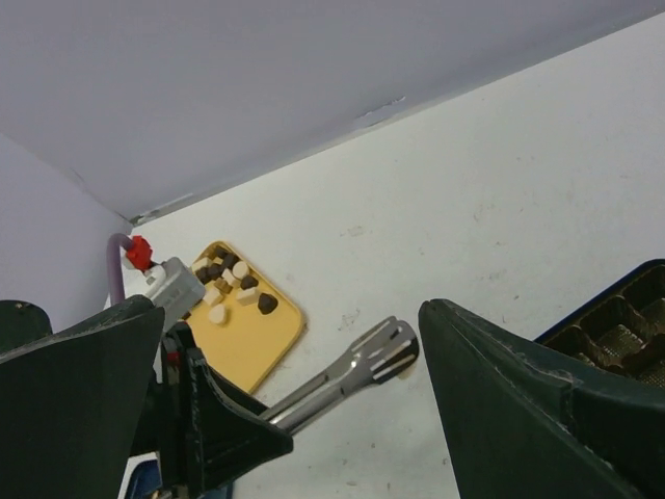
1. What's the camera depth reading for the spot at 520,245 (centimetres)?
52.9
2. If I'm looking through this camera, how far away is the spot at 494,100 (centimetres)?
67.5
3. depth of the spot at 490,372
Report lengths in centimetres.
10.1
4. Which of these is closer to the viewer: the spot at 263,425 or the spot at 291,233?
spot at 263,425
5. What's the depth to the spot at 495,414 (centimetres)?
9.9
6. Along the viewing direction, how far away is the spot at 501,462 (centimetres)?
9.7
